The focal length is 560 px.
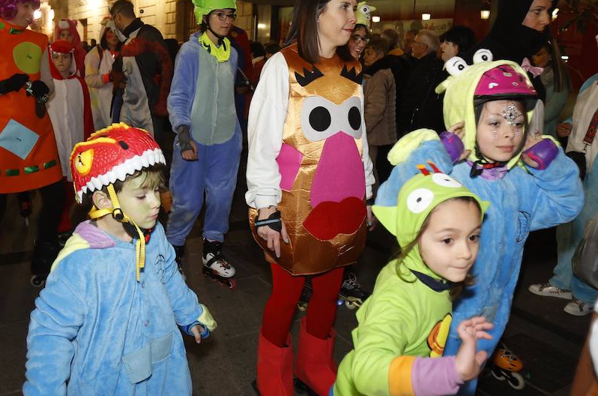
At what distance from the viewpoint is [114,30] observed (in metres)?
7.23

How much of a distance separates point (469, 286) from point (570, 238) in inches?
107

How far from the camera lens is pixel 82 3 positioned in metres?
32.9

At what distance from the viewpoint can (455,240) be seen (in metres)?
1.57

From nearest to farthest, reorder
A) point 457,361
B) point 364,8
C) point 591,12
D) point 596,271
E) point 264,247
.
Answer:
point 457,361 → point 264,247 → point 364,8 → point 596,271 → point 591,12

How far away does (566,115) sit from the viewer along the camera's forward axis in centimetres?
790

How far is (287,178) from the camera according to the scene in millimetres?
2447

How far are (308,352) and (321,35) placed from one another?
1.53m

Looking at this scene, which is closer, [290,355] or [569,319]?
[290,355]

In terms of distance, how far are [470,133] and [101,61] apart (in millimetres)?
6700

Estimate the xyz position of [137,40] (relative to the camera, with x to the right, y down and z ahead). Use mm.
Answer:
(-1586, -1555, 5535)

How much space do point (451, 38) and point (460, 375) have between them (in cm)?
328

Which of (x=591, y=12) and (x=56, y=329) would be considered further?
(x=591, y=12)

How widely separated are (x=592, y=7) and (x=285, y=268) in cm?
365

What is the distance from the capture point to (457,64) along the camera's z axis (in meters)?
2.27

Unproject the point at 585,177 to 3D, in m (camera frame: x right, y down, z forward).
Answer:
(2.10, -0.15, 3.94)

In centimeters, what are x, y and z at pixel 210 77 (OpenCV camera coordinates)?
(-64, -89, 411)

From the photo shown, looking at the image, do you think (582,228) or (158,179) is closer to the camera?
(158,179)

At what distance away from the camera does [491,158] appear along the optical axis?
2.06 metres

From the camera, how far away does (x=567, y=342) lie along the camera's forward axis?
3631 millimetres

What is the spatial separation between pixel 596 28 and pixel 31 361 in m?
8.05

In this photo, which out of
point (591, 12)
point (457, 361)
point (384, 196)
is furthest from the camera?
point (591, 12)

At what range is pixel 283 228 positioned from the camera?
8.20ft
